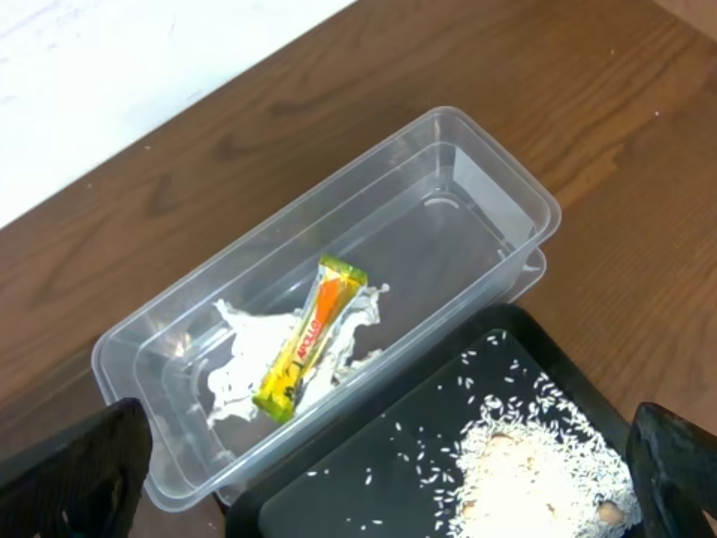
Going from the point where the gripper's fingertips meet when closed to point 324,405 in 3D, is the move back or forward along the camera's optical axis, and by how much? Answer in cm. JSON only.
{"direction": "forward", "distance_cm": 24.7}

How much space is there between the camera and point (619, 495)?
338 millimetres

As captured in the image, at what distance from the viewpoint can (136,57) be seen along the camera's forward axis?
478 millimetres

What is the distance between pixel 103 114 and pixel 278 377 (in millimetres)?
334

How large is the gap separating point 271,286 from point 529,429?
237mm

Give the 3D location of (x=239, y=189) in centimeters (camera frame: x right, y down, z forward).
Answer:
(-12.0, -8.1, 49.9)

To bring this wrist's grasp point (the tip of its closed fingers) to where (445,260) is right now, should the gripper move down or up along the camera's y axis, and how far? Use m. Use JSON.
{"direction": "up", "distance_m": 0.042}

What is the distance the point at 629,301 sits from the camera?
391mm

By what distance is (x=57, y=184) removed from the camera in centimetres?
53.0

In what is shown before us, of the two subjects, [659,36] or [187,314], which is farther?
[659,36]

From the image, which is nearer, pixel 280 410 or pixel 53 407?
pixel 280 410

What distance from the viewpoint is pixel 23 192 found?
513 millimetres

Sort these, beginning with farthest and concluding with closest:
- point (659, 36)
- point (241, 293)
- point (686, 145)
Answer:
1. point (659, 36)
2. point (686, 145)
3. point (241, 293)

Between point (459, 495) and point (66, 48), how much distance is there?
49.8cm

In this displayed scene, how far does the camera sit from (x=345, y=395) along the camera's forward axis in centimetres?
35.5

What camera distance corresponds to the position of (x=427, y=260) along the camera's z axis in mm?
428

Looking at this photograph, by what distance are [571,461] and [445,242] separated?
0.201m

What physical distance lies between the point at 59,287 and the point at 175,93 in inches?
9.20

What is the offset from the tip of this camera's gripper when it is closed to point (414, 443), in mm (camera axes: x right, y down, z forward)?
(39, 100, 279)

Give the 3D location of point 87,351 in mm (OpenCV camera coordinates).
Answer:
(-248, 76, 456)

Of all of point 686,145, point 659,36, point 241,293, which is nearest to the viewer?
point 241,293

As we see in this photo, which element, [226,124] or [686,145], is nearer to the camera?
[686,145]

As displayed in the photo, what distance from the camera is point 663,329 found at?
37.8 cm

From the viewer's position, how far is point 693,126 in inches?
17.44

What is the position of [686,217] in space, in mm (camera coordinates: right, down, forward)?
(289, -45, 411)

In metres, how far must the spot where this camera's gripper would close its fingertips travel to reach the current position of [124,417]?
0.048

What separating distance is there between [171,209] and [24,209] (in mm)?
167
